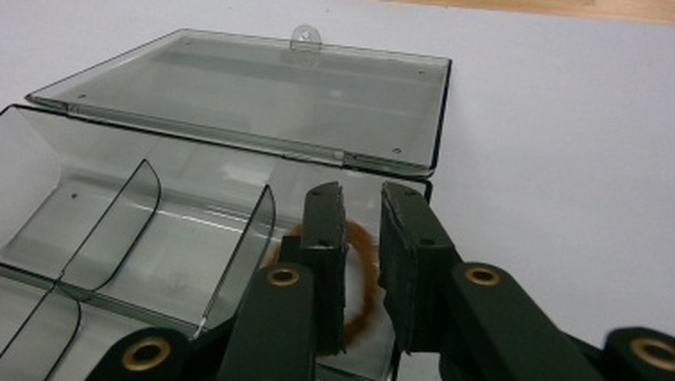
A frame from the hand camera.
Is pixel [210, 52] nearer to the point the photo was taken from than pixel [640, 151]? Return a boolean.
false

Estimate the distance between the camera and pixel [185, 274].
16.0 cm

Is pixel [504, 242] nearer the camera than pixel [437, 285], or is it the reverse?
pixel [437, 285]

Camera distance of pixel [274, 185]?
16.0 cm

What distance separates pixel [600, 79] from the camera?
22.0 cm

How far would I have to move to get from pixel [640, 151] to pixel [185, 274] in a straight line?
21.7 cm

Roughly how far is pixel [600, 79] from pixel [504, 242] in the actual scene?
12.7 cm

Report the point-to-point distance between pixel [437, 285] and pixel [210, 52].
23.4 cm

